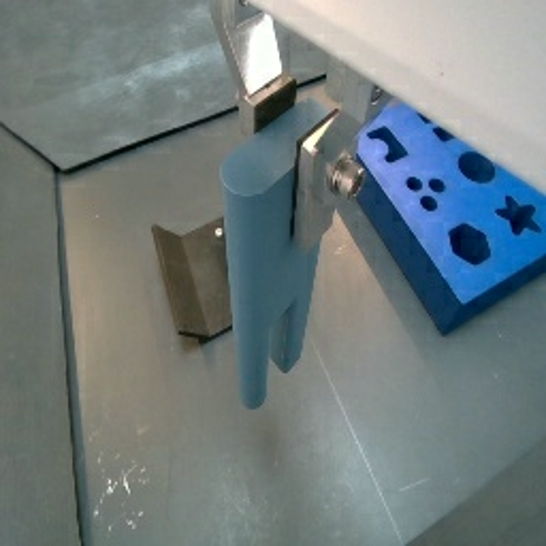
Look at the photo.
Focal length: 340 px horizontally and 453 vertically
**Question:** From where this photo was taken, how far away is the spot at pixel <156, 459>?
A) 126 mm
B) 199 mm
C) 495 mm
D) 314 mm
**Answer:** D) 314 mm

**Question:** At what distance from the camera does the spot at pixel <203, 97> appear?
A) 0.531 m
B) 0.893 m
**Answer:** A) 0.531 m

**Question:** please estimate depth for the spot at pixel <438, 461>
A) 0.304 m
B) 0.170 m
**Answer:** A) 0.304 m

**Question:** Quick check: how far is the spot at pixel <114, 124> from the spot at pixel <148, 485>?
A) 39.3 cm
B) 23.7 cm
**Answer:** A) 39.3 cm

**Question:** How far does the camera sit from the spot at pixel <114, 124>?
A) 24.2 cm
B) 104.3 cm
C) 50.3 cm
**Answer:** C) 50.3 cm

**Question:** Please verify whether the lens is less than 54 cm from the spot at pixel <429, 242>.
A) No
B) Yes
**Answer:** B) Yes

